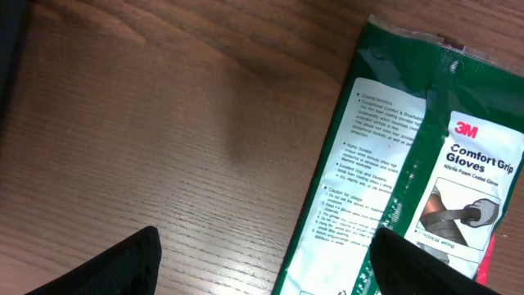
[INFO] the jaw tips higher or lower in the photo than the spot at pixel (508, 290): higher
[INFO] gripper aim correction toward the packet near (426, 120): right by 11.0 cm, up by 1.1 cm
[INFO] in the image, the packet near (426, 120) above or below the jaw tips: above
